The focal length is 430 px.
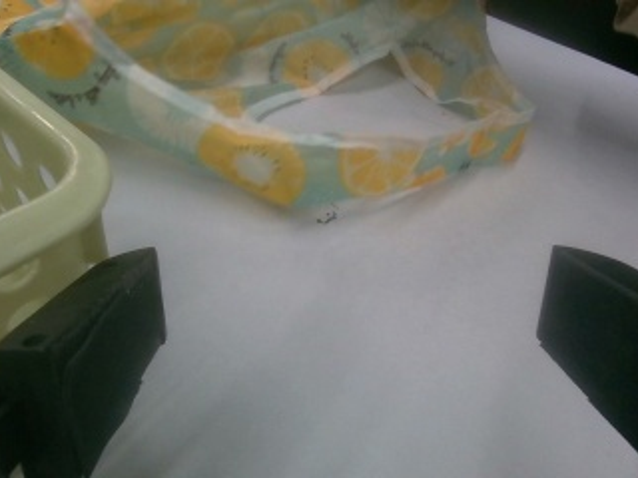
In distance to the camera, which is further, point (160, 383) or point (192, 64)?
point (192, 64)

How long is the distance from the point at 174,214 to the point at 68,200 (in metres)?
0.116

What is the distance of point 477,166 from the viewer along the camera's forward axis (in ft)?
0.870

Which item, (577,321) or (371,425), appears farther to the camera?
(371,425)

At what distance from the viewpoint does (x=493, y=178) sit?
0.266 m

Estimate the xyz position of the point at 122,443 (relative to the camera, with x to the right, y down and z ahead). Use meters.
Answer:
(-0.058, 0.060, 0.125)

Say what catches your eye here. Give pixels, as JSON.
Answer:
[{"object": "handle", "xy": [405, 180]}]

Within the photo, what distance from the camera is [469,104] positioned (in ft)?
0.993

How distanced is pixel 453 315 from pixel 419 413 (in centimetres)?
5.0

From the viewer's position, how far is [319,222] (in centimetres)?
20.7

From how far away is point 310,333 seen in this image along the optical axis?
6.50 inches

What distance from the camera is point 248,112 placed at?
0.246 m

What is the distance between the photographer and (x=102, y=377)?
6.6 centimetres

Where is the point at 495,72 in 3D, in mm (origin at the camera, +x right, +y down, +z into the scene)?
(119, -112, 293)

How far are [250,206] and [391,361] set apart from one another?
0.094m

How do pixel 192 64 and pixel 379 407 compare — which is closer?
pixel 379 407

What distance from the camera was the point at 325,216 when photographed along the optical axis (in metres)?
0.210

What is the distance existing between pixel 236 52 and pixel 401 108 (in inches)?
4.50
